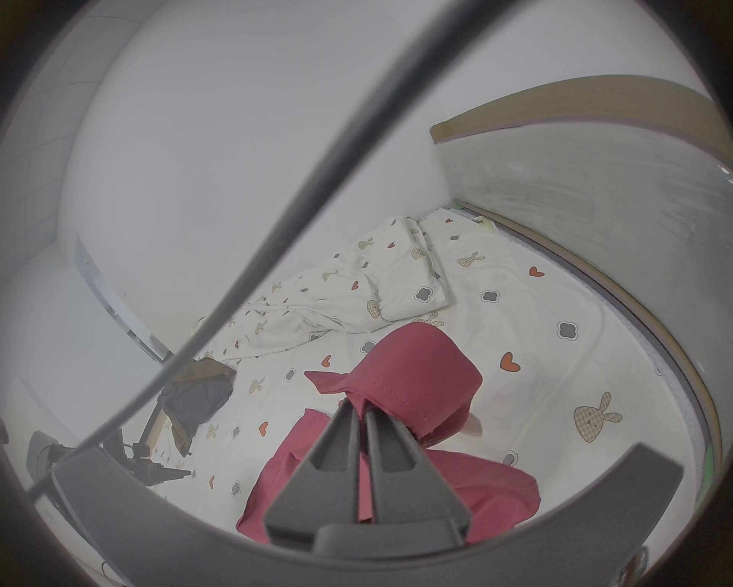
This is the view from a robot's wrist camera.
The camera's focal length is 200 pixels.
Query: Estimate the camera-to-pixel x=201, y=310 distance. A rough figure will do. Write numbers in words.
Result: one hundred twenty-five centimetres
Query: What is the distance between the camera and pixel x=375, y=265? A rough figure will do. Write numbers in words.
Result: seventy-eight centimetres
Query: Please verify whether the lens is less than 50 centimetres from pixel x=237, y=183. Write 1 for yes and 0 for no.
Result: 0
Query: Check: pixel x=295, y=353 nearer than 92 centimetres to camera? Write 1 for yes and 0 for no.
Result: 1
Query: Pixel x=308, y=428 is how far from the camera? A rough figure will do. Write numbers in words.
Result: thirty-seven centimetres
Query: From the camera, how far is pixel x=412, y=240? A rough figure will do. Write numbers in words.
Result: sixty-eight centimetres
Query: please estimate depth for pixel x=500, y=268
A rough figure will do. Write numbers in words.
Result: forty-nine centimetres
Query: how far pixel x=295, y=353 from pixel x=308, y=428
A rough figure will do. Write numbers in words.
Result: thirty-three centimetres
